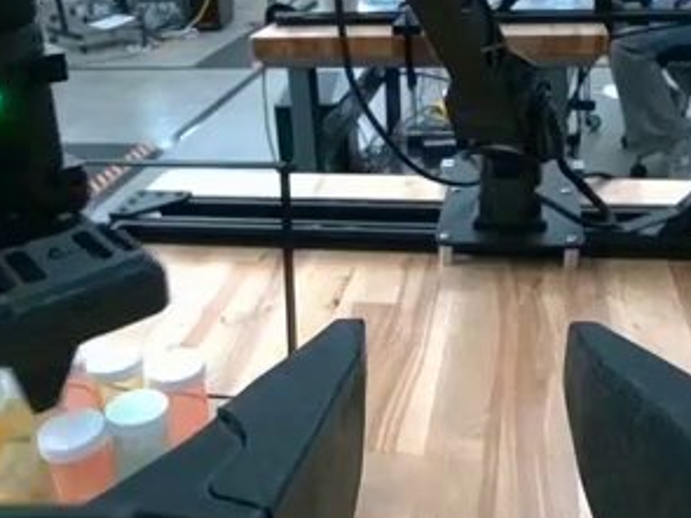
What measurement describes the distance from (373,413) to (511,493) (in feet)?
0.36

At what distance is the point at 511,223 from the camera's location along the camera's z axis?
0.66 metres

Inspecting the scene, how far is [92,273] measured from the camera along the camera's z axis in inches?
10.37

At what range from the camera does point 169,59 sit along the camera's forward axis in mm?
4879

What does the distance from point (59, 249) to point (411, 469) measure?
0.852ft

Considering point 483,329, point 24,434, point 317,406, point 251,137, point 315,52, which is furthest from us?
point 251,137

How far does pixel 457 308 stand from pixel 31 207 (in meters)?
0.39

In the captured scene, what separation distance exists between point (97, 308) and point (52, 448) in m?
0.09

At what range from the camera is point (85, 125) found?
378.9 cm

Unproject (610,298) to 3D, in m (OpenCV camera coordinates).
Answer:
(0.211, 0.032, 0.590)

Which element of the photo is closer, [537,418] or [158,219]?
[537,418]

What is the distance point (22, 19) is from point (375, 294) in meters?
0.43

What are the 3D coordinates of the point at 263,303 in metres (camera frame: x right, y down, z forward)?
(-0.066, 0.036, 0.633)

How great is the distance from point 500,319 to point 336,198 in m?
0.25

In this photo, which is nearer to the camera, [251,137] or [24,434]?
[24,434]

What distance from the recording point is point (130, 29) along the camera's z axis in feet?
17.01

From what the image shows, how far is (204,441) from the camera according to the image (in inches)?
2.76

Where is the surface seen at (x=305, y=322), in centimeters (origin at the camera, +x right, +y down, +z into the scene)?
(-3.0, 4.9, 60.0)

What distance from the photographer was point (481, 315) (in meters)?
0.59

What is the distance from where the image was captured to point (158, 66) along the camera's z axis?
4713 mm

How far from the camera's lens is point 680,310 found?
1.850 feet

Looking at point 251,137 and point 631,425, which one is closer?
point 631,425

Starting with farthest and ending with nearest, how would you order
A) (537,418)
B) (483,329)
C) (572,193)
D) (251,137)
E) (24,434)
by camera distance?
1. (251,137)
2. (572,193)
3. (483,329)
4. (537,418)
5. (24,434)
